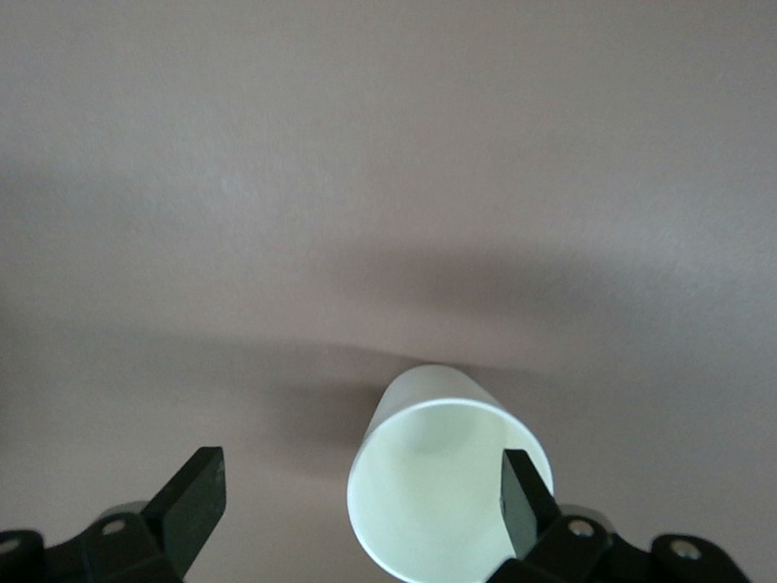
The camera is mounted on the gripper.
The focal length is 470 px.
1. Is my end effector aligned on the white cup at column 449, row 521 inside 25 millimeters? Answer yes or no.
No.
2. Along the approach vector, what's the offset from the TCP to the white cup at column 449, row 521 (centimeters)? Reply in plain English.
The forward offset of the white cup at column 449, row 521 from the gripper's fingertips along the tool axis is 3.8 centimeters.
